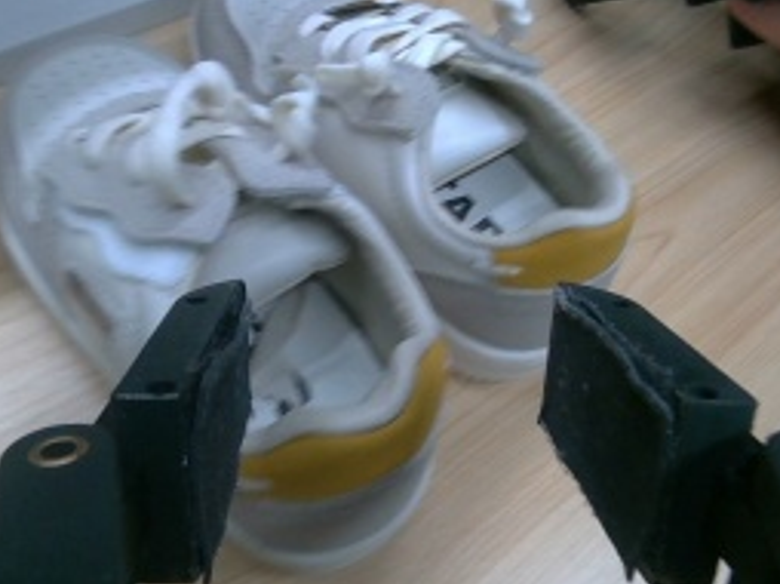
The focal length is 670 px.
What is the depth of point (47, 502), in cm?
6.0
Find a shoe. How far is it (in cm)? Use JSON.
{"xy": [161, 192], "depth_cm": 12.0}
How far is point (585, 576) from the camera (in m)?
0.178
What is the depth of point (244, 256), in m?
0.123
